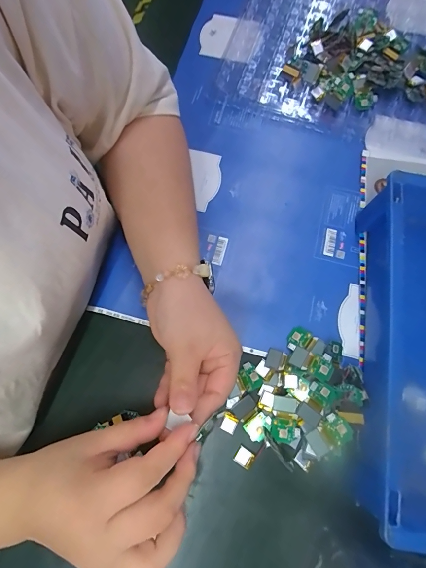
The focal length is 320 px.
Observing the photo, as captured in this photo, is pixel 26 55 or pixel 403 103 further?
pixel 403 103

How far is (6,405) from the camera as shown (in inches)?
9.31

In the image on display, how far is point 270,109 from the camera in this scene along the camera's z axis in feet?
1.30

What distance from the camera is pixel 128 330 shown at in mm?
327

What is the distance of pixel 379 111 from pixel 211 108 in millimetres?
207

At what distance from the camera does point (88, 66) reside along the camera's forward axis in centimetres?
23.2

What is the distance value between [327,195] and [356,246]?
6.8 cm

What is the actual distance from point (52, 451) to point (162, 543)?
95mm

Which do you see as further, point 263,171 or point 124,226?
point 263,171

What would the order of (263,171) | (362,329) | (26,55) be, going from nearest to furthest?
(26,55), (362,329), (263,171)

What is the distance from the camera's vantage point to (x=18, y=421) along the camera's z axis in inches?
10.25

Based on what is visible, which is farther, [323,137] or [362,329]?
[323,137]

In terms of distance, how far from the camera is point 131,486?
19.5cm

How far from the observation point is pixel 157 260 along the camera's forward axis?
27.5cm

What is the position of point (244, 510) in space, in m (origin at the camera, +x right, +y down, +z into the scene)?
(0.028, 0.201, 0.283)

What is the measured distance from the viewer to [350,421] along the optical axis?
0.930 feet

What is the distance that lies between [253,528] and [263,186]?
34.3 centimetres

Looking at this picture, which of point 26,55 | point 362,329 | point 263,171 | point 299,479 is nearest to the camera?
point 26,55

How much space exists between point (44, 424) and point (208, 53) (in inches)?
19.09

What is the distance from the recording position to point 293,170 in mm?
379

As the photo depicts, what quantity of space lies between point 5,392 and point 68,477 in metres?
0.08

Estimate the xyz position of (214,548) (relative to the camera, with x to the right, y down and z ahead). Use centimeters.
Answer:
(0.1, 22.8, 27.6)

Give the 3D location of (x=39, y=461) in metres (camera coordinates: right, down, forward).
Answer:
(-0.118, 0.121, 0.216)
